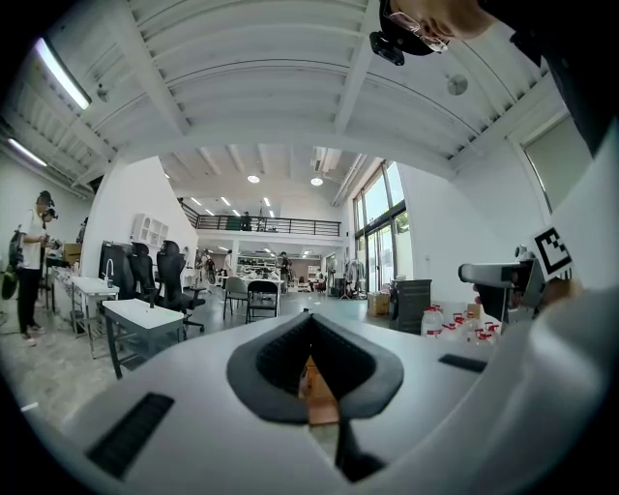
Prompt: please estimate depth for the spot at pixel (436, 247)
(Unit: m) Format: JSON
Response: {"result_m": 2.01}

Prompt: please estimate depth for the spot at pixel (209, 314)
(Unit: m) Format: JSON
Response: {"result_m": 2.25}

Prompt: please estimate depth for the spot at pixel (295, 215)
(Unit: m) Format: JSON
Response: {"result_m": 6.14}

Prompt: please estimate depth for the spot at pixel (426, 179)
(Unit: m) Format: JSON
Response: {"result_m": 2.16}

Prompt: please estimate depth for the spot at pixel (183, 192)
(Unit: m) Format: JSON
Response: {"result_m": 5.45}

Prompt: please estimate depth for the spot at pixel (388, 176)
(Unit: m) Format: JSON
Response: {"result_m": 3.86}

